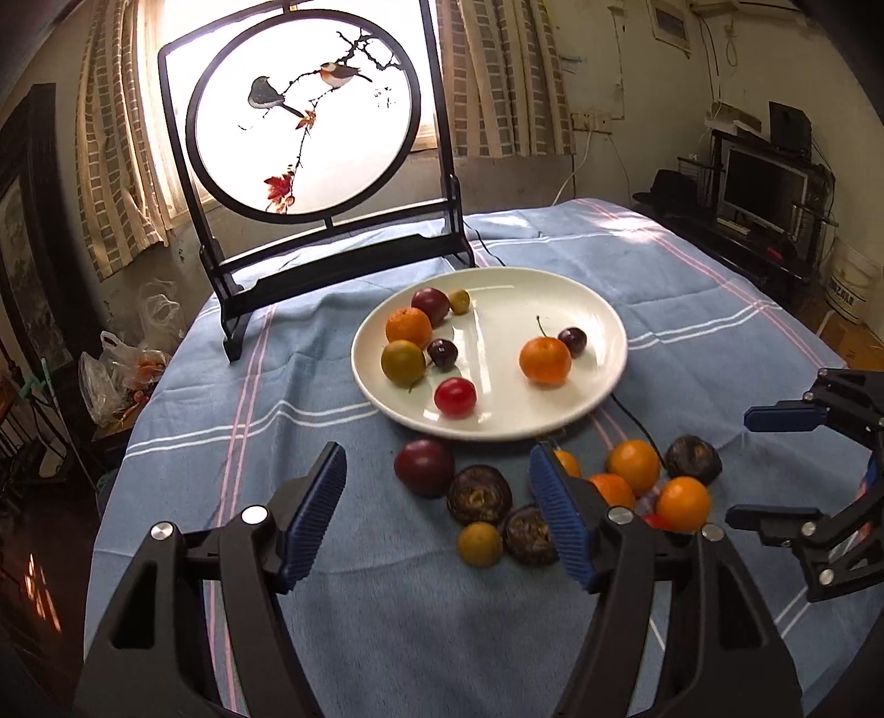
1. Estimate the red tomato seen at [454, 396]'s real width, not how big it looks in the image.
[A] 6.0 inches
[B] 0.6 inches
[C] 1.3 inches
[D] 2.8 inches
[C] 1.3 inches
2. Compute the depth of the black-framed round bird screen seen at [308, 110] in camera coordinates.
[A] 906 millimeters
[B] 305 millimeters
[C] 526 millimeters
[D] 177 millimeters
[B] 305 millimeters
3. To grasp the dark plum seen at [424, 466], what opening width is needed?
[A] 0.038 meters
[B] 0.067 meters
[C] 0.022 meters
[A] 0.038 meters
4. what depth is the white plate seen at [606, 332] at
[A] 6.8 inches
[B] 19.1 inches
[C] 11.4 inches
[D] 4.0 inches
[C] 11.4 inches
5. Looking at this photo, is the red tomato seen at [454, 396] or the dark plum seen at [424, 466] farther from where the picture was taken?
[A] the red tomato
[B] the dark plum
[A] the red tomato
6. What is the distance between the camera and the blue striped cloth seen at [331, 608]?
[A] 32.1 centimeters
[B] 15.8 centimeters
[B] 15.8 centimeters
